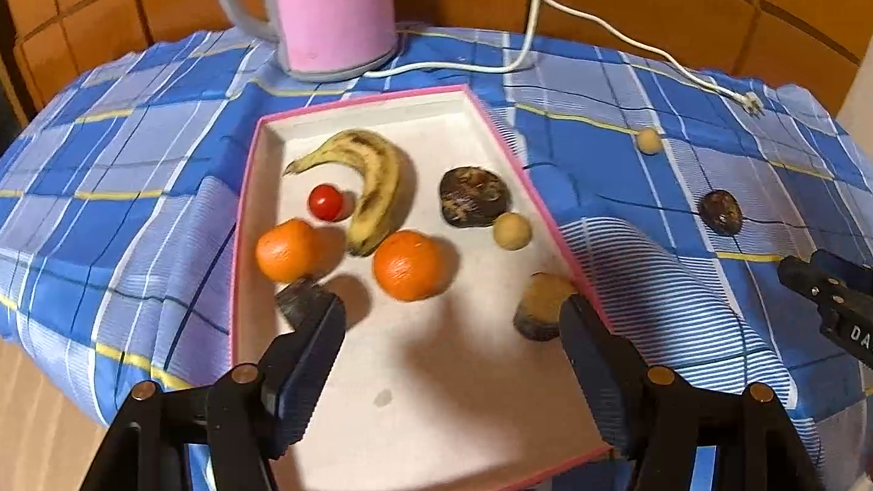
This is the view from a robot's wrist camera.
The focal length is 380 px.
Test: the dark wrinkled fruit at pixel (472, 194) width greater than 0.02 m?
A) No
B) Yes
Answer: B) Yes
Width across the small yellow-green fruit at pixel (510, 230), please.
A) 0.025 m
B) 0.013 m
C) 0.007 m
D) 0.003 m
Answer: A) 0.025 m
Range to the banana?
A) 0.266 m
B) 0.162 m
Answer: A) 0.266 m
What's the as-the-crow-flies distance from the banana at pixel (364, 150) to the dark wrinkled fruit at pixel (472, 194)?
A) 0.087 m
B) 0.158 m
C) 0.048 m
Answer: A) 0.087 m
